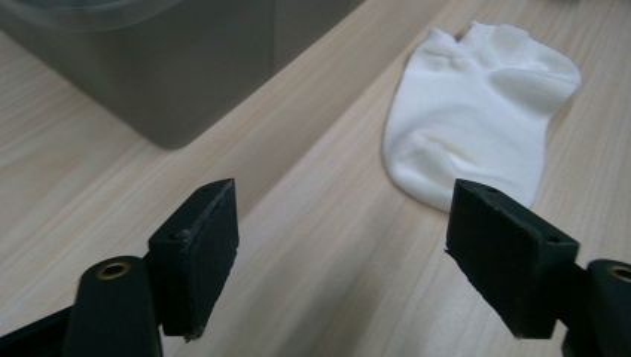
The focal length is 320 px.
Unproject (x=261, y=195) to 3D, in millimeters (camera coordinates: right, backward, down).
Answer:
(-25, -148, 8)

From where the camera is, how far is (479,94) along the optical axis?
0.188m

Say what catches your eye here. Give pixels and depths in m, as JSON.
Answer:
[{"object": "sock", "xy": [476, 112], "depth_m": 0.178}]

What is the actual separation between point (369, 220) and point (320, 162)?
37mm

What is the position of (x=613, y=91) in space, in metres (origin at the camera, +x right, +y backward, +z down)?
(0.188, -0.202, -0.055)

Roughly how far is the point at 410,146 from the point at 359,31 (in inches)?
3.91

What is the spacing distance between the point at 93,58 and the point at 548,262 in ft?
0.451

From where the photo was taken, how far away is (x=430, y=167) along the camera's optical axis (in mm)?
153

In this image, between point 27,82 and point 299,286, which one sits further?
point 27,82

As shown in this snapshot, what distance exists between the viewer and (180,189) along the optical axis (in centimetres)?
14.6

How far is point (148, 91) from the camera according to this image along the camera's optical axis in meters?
0.118

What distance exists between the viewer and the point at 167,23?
103mm

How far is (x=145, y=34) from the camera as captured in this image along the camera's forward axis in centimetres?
9.8

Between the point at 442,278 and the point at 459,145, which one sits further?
the point at 459,145

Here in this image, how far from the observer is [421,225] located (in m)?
0.147

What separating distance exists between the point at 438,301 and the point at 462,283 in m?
0.014

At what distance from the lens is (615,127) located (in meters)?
0.187
